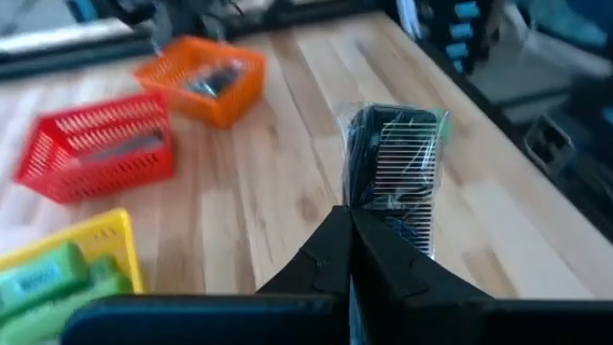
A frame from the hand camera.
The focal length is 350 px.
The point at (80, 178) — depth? Roughly 37.7 cm.
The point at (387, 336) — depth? Roughly 6.7 cm.
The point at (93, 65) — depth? Roughly 63.2 cm.
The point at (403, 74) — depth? Roughly 52.5 cm.
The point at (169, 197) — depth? Roughly 39.9 cm.
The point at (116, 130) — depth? Roughly 46.0 cm.
